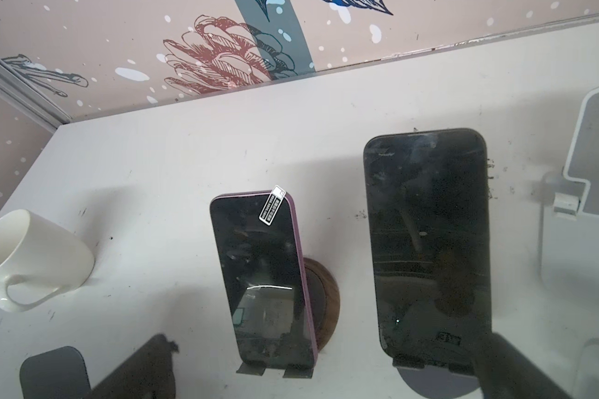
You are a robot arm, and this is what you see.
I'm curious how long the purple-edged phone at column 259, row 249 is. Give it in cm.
around 14.5 centimetres
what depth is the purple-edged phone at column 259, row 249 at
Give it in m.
around 0.246 metres
